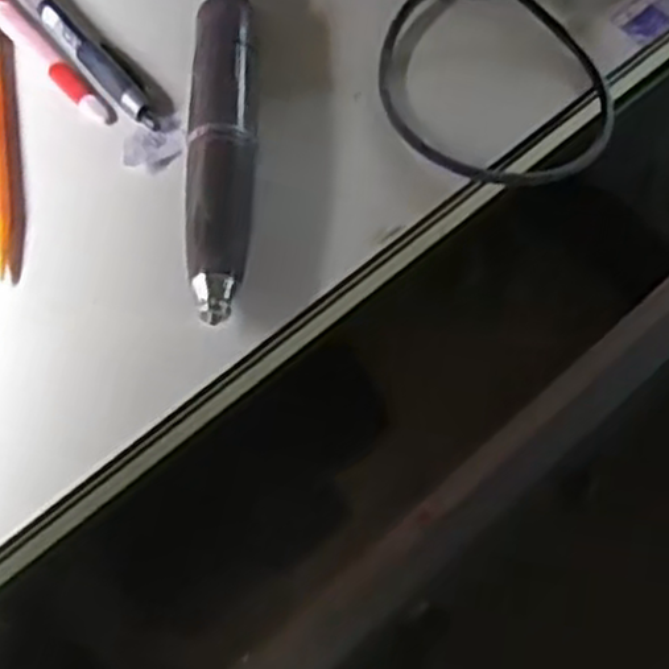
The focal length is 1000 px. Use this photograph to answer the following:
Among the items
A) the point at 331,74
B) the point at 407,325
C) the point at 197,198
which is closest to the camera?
the point at 197,198

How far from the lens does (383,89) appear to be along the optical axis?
418 mm

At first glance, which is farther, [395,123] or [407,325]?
[407,325]

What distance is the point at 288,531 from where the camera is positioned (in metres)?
0.513

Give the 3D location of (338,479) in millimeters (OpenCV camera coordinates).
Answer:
(2, 76, 527)

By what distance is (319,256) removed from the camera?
0.383 meters

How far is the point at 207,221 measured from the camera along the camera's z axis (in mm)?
370

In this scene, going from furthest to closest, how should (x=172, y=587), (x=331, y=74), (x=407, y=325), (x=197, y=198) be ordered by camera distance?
(x=407, y=325)
(x=172, y=587)
(x=331, y=74)
(x=197, y=198)

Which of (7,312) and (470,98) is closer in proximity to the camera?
(7,312)

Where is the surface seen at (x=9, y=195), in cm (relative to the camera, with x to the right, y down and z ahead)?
(-12.9, -5.5, 39.7)

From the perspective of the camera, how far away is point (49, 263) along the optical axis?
0.388m

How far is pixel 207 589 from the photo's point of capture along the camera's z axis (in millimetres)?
491

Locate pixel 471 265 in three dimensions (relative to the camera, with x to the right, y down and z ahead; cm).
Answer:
(8.0, -4.0, 58.1)

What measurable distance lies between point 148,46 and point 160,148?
0.211ft

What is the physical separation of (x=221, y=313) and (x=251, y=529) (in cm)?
18.5

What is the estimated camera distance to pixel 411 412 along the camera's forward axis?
543 millimetres

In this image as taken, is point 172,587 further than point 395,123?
Yes

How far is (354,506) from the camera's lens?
0.522m

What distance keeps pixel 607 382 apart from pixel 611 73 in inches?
5.54

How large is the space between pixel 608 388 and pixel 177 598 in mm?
226

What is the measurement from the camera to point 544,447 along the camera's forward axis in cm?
45.0

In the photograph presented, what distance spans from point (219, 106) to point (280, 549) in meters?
0.229

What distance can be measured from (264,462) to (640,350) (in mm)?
199
